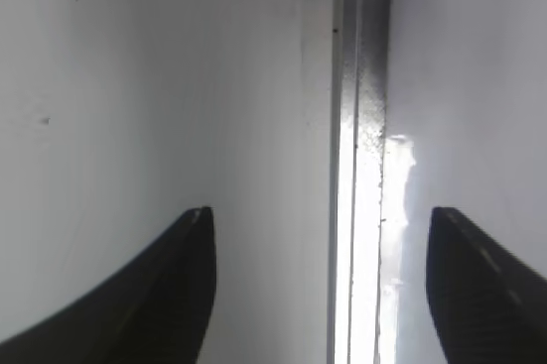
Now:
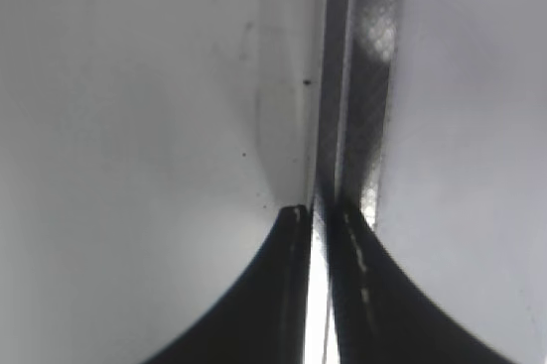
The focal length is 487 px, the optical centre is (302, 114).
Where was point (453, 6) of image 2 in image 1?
out of view
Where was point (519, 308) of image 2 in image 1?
[490, 198]
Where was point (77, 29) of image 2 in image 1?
[186, 3]
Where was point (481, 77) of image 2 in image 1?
[442, 24]
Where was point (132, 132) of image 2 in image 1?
[217, 70]
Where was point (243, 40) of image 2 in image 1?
[286, 6]
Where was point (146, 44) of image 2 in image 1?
[226, 11]
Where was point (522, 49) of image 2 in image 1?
[467, 3]
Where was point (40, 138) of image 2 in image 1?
[161, 75]
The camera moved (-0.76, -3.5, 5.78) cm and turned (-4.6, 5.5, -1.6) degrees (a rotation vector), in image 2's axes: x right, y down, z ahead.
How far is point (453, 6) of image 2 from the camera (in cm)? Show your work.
Same point in image 1: out of view, so can't triangulate
Depth by eye: about 10.5 cm
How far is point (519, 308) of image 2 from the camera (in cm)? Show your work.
Same point in image 1: (490, 198)
Lens distortion: small
Without the rotation = (490, 198) rotated by (4.6, -5.5, 1.6) degrees = (435, 161)
Disparity in y = 161 - 308 = -147 px
Pixels from centre = 161 - 114 = 47 px
Depth = (focal length * move down - pixels from centre * move ahead) / disparity = (487 * (-3.5) - 47 * 5.78) / (-147) = (-1704.5 - 271.66) / (-147) = -1976.16 / (-147) = 13.4 cm
